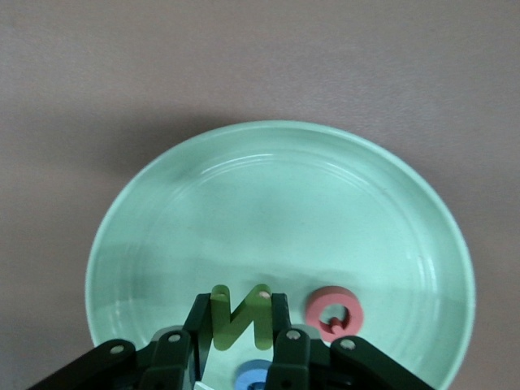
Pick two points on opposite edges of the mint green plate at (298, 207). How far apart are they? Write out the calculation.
Physical size ≈ 18.0 cm
Opposite edges: (103, 220), (471, 268)
Size in pixels = √((471 - 103)² + (268 - 220)²) = 371 px
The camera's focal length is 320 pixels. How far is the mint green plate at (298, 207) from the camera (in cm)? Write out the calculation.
Depth = focal length × physical size / size in pixels = 320 × 18.0 / 371 = 15.5 cm
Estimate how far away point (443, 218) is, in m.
0.15
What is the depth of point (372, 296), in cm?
18.0
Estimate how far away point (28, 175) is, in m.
0.18
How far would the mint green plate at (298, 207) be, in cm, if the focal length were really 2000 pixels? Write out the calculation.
Depth = focal length × physical size / size in pixels = 2000 × 18.0 / 371 = 97.0 cm
